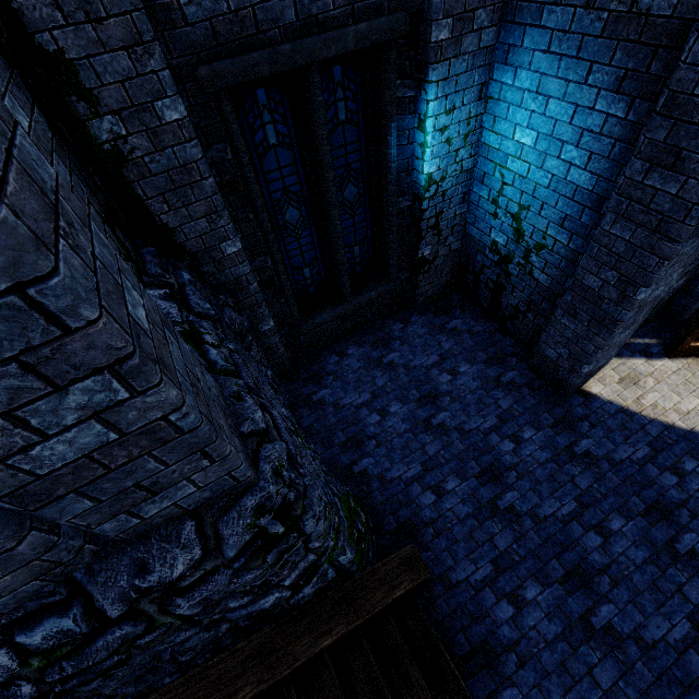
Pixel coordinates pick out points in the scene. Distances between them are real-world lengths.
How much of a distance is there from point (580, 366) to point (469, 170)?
11.3 feet

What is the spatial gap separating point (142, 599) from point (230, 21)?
472 cm

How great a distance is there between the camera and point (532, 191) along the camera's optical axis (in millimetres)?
4914

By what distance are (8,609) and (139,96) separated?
3793 millimetres

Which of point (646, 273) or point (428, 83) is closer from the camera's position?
point (646, 273)

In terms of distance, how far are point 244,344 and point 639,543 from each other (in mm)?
5779

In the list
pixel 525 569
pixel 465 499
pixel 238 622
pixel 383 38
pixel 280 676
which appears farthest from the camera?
pixel 465 499

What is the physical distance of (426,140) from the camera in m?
4.77

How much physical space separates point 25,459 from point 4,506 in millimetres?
355

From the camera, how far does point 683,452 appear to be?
5.09m

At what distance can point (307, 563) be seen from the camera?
316 centimetres

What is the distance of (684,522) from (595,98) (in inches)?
209

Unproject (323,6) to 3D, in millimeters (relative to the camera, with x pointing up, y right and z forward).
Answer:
(3411, -255, 3471)

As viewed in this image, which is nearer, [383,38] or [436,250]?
[383,38]

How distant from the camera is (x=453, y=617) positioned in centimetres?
422

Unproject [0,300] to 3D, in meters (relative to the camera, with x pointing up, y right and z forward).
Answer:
(0.13, -0.93, 0.93)

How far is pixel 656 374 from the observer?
19.3 ft

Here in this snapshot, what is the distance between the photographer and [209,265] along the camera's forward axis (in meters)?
4.39

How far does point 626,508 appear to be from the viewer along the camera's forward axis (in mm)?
4730

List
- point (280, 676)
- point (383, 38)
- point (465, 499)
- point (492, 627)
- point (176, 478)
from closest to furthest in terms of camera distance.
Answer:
point (176, 478) → point (280, 676) → point (383, 38) → point (492, 627) → point (465, 499)

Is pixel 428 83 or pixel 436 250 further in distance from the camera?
pixel 436 250

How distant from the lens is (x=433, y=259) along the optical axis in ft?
21.3

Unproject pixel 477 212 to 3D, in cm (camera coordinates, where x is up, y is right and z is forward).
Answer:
(236, 221, 602)
